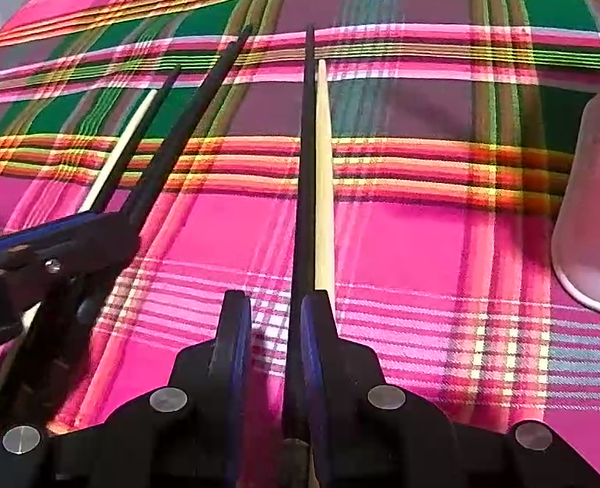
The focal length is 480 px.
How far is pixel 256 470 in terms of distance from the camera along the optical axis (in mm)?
128

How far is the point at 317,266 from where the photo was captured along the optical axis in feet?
0.51

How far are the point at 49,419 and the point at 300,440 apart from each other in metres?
0.09

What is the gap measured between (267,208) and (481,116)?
0.09m

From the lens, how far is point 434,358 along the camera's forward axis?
13.3 centimetres

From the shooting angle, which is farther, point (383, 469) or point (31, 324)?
point (31, 324)

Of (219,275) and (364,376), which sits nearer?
(364,376)

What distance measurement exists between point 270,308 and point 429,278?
0.05 metres

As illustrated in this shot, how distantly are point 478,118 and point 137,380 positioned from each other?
0.521ft

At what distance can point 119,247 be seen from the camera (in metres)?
0.17

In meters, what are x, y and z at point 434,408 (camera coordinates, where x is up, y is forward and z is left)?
(-0.030, 0.080, -0.024)

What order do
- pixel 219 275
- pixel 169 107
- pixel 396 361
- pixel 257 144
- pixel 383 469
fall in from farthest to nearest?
pixel 169 107
pixel 257 144
pixel 219 275
pixel 396 361
pixel 383 469

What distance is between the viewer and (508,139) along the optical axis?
16.7 centimetres

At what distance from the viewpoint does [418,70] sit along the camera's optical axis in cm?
19.6

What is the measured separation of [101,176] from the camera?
0.21 metres

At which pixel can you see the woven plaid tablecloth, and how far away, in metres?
[430,248], 0.152 metres

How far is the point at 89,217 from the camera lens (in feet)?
0.55

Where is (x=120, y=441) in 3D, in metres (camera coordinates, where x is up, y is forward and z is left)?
(-0.033, 0.069, 0.028)
